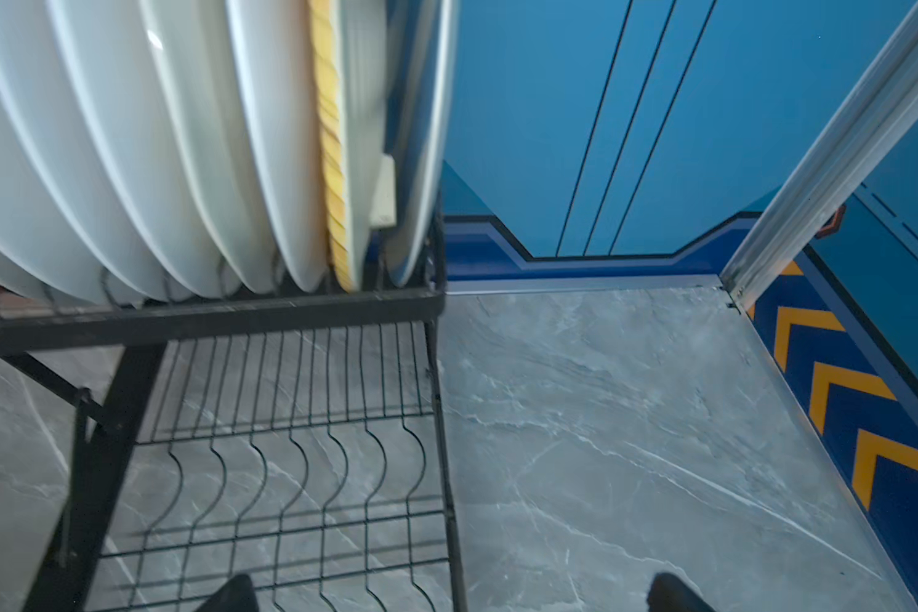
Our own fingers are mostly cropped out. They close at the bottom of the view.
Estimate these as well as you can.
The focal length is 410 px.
Is the pale plate at 271,34 on the gripper's line, within 5 centimeters? Reply YES or NO. -> NO
Measured only along the gripper's pointing direction, how far away from the fingertips is the pale plate at 271,34? Measure in cm. A rough figure will do. Tell me briefly. -> About 9 centimeters along the axis.
